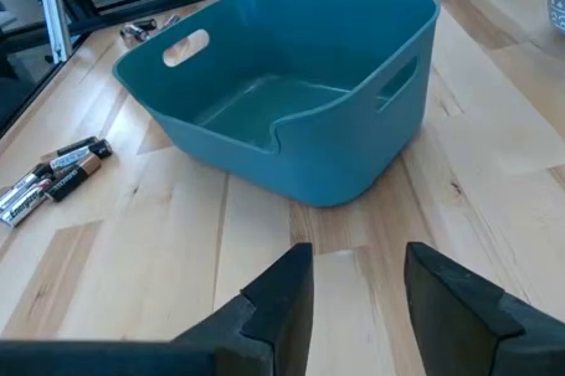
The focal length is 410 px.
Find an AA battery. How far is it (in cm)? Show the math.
Pixel: (87, 165)
Edge pixels: (50, 198), (96, 156)
Apparent span = sqrt((96 - 50)**2 + (198 - 156)**2) = 62 px
Real span ~ 4.8 cm
Depth = focal length * real span / apparent span = 410 * 4.8 / 62 = 31.7 cm
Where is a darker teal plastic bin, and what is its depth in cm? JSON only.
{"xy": [292, 103], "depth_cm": 35.0}
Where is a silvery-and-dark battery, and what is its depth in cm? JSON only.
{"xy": [41, 171], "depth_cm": 34.1}
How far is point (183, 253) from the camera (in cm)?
25.2
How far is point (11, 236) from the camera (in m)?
0.31
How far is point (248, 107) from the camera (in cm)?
36.3
